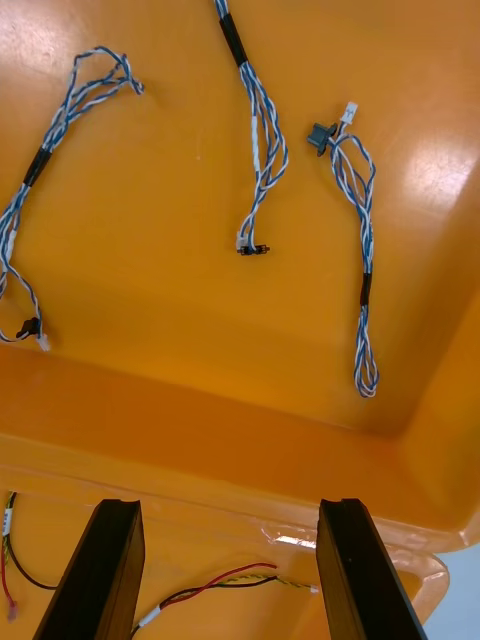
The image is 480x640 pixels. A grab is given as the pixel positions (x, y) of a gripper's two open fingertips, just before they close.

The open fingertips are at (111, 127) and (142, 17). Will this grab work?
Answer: Yes

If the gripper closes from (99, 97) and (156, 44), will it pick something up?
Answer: Yes

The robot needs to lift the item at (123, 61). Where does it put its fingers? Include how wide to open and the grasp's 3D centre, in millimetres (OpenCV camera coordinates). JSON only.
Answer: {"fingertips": [[81, 94], [150, 51]], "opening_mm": 36, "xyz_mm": [-51, -109, 173]}

